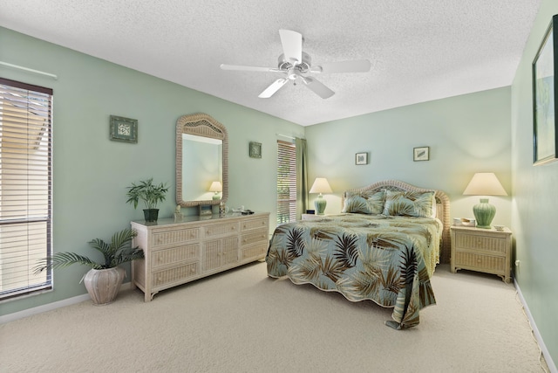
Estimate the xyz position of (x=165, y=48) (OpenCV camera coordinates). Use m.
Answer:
(-1.20, -1.45, 2.61)

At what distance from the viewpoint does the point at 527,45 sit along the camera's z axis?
2.44 meters

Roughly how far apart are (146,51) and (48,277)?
8.30 ft

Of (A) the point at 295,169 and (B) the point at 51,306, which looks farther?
(A) the point at 295,169

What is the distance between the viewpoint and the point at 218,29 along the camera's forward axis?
229 cm

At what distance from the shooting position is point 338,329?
214cm

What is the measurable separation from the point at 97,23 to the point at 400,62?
3.10m

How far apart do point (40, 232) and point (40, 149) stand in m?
0.82

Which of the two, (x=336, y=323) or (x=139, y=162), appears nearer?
(x=336, y=323)

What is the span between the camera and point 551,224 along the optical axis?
171 cm

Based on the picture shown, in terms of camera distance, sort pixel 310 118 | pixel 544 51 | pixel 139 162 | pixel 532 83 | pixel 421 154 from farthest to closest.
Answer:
1. pixel 310 118
2. pixel 421 154
3. pixel 139 162
4. pixel 532 83
5. pixel 544 51

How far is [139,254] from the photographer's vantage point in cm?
272

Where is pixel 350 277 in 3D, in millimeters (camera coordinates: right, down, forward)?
(739, 943, 2582)

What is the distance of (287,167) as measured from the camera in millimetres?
5449

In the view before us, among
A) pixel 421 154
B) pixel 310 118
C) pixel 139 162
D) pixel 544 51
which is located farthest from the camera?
pixel 310 118

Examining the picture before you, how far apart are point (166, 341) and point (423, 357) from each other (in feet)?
6.41

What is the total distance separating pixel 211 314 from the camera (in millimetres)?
2406

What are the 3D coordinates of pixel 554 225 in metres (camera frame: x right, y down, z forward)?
(1.83, 0.26, 1.65)

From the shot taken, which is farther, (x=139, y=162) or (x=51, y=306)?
(x=139, y=162)

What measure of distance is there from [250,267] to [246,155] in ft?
6.39

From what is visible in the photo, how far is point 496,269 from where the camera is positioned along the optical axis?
3.18 m

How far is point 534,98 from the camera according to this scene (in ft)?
6.96

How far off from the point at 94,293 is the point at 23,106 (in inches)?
76.6
